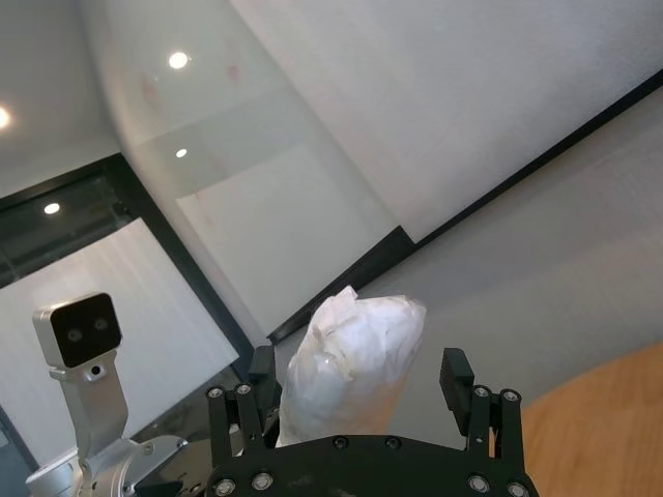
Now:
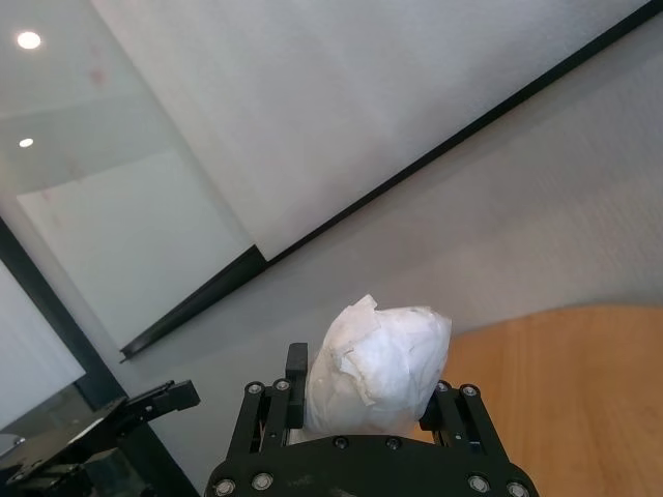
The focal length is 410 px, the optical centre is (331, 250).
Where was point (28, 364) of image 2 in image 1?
[194, 348]
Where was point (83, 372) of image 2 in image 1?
[237, 355]
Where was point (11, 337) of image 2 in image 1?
[180, 323]
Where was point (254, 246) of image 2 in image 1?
[399, 228]
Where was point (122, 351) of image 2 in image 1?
[269, 338]
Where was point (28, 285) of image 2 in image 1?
[190, 278]
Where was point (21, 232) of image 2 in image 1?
[182, 232]
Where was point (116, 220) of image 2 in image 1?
[258, 213]
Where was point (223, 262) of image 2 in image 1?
[364, 249]
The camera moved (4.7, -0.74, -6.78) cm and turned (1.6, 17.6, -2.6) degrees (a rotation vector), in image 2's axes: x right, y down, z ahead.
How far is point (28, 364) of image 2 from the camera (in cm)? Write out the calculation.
Match in image 1: (194, 348)
Lens distortion: small
Without the rotation = (194, 348) rotated by (-1.6, -17.6, 2.6) degrees = (25, 368)
Shift in y = 368 - 364 = 4 px, too small to triangulate
Depth by eye: about 201.1 cm
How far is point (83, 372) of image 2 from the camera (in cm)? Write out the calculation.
Match in image 1: (237, 355)
Lens distortion: small
Without the rotation = (237, 355) rotated by (-1.6, -17.6, 2.6) degrees = (82, 374)
Shift in y = 374 - 372 = 2 px, too small to triangulate
Depth by eye: about 211.7 cm
